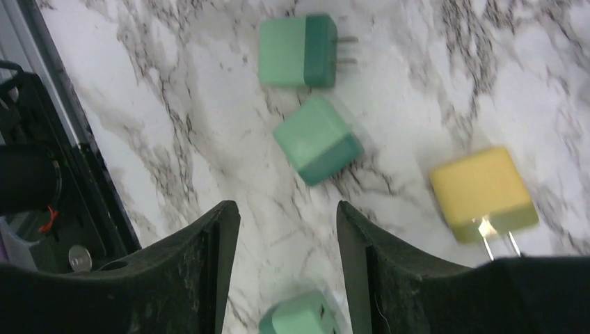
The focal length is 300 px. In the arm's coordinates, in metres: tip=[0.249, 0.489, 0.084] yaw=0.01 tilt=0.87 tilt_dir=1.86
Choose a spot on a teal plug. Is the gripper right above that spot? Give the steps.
Teal plug: pixel (302, 316)
Going straight down, the gripper lands at: (320, 190)
Error right in the image ≈ -0.008 m
Error up in the image ≈ -0.082 m
Image right, in the arm's axes = (cos(yaw), sin(yaw)) = (cos(0.01), sin(0.01)) = (1.000, 0.010)
Image up, in the arm's axes = (-sin(yaw), cos(yaw)) = (-0.010, 1.000)
Move = error right · image right + error up · image up = -0.008 · (1.000, 0.010) + (-0.082) · (-0.010, 1.000) = (-0.007, -0.082) m
Goal = tip + move = (0.249, 0.489) + (-0.007, -0.082) = (0.242, 0.407) m
Length of the move = √((-0.007)² + (-0.082)²) = 0.082 m
Lined up (within 0.02 m)? 0.082 ≥ 0.02, so no
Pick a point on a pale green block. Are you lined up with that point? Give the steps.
Pale green block: pixel (281, 48)
Going straight down, the gripper lands at: (320, 190)
Error right in the image ≈ -0.017 m
Error up in the image ≈ 0.091 m
Image right, in the arm's axes = (cos(yaw), sin(yaw)) = (cos(0.01), sin(0.01)) = (1.000, 0.010)
Image up, in the arm's axes = (-sin(yaw), cos(yaw)) = (-0.010, 1.000)
Move = error right · image right + error up · image up = -0.017 · (1.000, 0.010) + 0.091 · (-0.010, 1.000) = (-0.018, 0.091) m
Goal = tip + move = (0.249, 0.489) + (-0.018, 0.091) = (0.231, 0.580) m
Length of the move = √((-0.018)² + 0.091²) = 0.093 m
Lined up (within 0.02 m)? 0.093 ≥ 0.02, so no
